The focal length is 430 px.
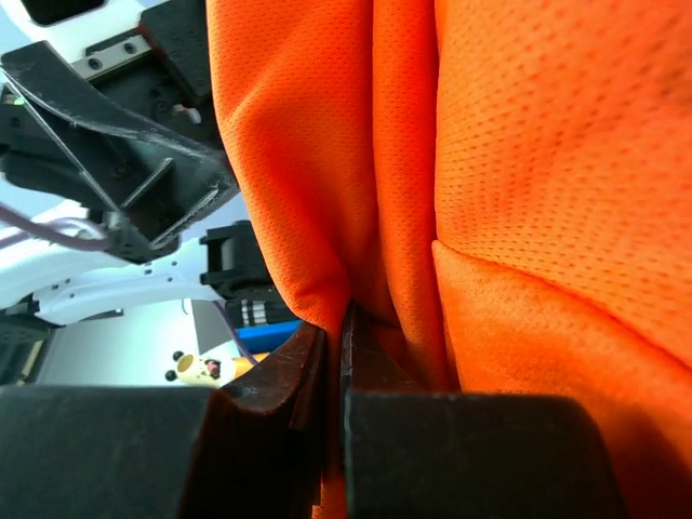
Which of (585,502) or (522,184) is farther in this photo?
(522,184)

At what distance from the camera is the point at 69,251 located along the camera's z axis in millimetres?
373

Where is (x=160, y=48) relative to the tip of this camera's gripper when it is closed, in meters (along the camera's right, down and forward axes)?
(-0.099, -0.131, 0.077)

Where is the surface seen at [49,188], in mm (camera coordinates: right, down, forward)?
(-205, -46, 281)

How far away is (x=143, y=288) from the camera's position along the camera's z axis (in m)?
0.46

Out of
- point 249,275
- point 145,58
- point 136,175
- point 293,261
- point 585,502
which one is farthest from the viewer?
point 249,275

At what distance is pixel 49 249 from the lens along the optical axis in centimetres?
36.9

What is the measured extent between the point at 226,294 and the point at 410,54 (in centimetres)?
42.6

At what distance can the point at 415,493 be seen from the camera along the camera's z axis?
0.03m

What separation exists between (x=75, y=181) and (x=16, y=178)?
0.03 m

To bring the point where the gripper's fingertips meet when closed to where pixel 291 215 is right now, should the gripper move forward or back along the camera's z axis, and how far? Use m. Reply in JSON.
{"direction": "back", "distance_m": 0.036}

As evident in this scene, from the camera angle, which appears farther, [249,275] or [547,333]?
[249,275]

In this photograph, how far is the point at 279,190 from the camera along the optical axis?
11.0 cm

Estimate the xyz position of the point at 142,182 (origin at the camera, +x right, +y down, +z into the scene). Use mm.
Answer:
(-97, -34, 193)

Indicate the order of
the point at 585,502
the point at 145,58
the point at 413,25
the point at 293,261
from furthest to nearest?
the point at 145,58 > the point at 293,261 > the point at 413,25 > the point at 585,502

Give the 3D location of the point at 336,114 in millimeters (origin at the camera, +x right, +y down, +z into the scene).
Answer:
(-4, -35, 104)

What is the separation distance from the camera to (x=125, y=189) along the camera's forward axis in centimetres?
19.5

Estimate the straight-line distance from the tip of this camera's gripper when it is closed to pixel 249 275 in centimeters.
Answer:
32.2

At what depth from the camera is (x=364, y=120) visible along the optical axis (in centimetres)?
10.6

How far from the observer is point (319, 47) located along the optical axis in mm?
95

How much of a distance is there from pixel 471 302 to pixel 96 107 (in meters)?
0.17

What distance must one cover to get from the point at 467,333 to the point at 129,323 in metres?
2.96

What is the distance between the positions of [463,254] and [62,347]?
3.09 meters

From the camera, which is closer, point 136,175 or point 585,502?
point 585,502

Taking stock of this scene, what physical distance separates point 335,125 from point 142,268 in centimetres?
42.4

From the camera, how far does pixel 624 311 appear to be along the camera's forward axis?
0.06 meters

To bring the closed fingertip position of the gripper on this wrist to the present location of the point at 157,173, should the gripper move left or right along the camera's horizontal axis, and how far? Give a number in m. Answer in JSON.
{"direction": "left", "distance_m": 0.078}
